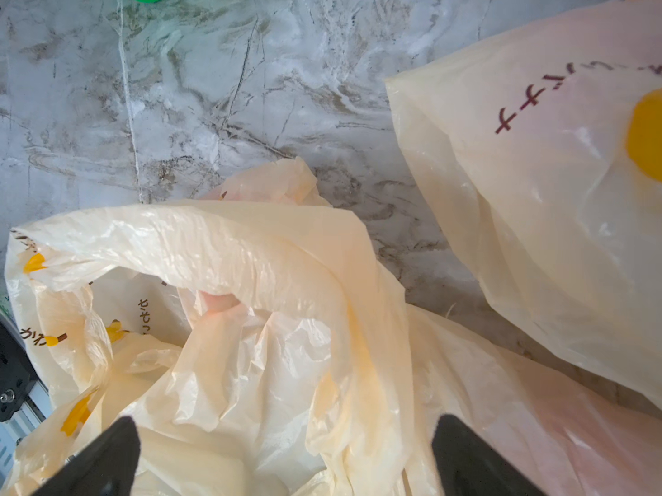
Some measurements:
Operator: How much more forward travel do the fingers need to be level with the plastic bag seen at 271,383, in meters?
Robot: 0.100
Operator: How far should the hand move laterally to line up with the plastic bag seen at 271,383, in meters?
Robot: left 0.013
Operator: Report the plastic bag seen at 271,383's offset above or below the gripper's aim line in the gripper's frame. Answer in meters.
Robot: down 0.089
